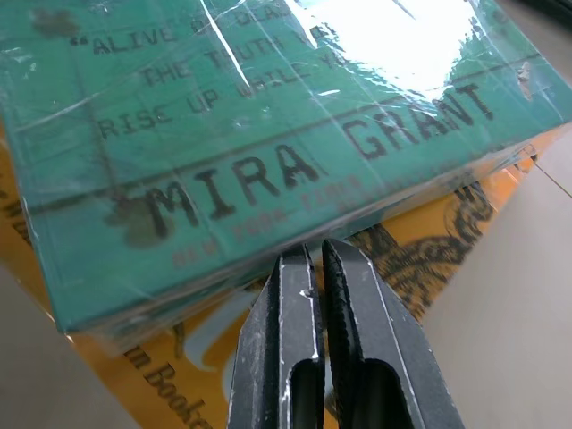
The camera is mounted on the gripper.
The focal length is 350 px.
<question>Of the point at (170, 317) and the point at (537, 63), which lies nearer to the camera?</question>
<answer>the point at (170, 317)</answer>
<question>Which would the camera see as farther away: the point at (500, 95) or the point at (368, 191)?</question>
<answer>the point at (500, 95)</answer>
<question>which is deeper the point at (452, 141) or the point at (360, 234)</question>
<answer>the point at (360, 234)</answer>
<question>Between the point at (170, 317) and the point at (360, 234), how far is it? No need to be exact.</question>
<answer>72 mm</answer>
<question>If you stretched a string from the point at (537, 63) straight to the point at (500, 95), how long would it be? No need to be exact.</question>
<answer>27 mm</answer>
